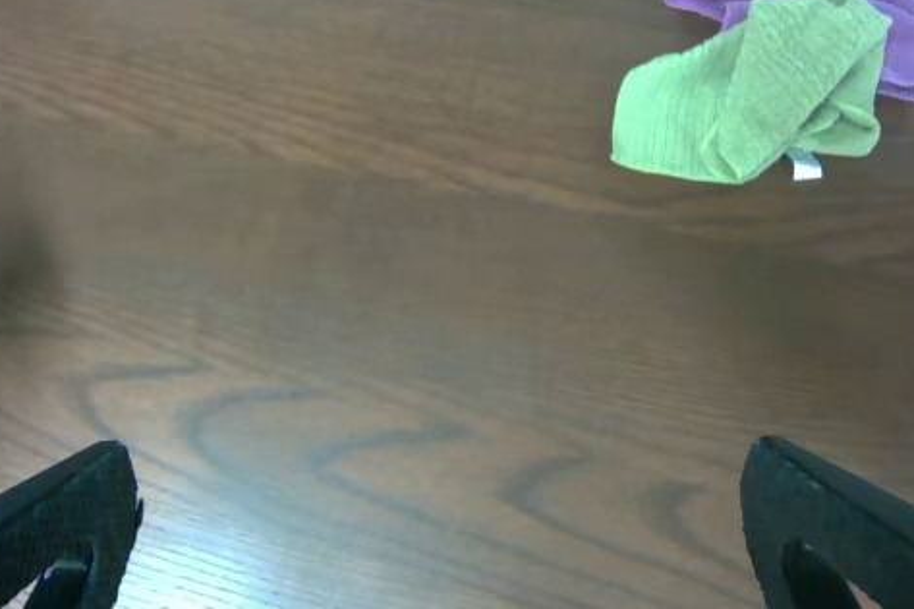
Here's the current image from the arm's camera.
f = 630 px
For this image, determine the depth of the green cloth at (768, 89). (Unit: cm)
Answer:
45.5
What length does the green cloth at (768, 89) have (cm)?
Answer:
19.4
